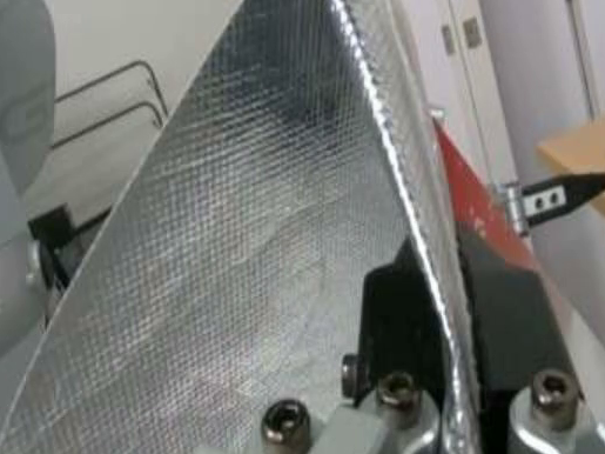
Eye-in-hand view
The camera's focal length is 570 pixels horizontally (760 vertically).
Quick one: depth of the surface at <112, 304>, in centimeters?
17.2 cm
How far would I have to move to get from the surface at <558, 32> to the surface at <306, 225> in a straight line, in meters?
1.145 m
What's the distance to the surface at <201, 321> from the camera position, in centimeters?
17.4 cm
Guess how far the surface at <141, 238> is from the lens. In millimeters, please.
170 mm
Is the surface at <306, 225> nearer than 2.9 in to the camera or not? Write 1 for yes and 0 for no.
0
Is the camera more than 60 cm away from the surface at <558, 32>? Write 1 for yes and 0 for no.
1
